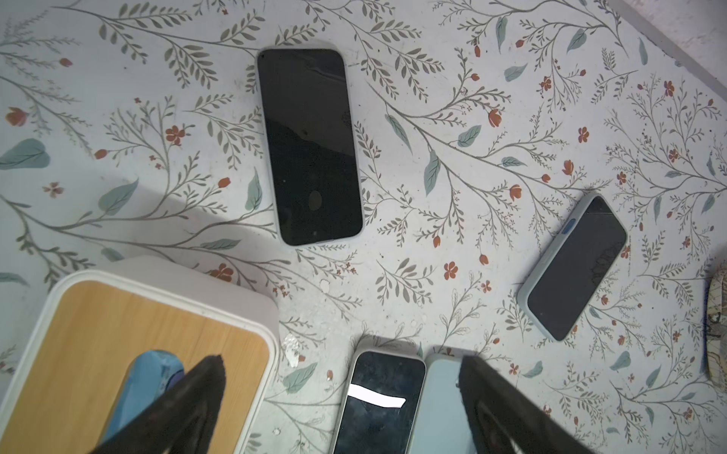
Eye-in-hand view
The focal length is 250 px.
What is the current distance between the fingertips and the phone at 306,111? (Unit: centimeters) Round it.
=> Estimated at 17 cm.
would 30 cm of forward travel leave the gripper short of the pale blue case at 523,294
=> no
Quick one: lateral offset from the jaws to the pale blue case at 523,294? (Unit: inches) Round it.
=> 7 in right or so.
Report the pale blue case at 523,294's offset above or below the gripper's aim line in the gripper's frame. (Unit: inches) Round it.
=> You'd move 3 in down.
